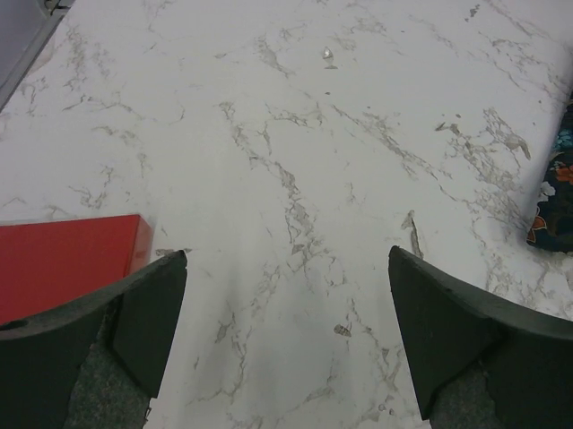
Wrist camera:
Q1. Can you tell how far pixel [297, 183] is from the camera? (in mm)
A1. Approximately 269 mm.

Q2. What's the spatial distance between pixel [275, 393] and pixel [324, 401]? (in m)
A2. Approximately 0.027 m.

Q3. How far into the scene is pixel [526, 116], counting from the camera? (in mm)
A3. Approximately 309 mm.

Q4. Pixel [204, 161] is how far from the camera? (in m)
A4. Approximately 0.280 m.

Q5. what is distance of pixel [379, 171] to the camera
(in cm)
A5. Approximately 27.5 cm.

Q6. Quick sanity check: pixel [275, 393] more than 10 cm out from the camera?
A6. Yes.

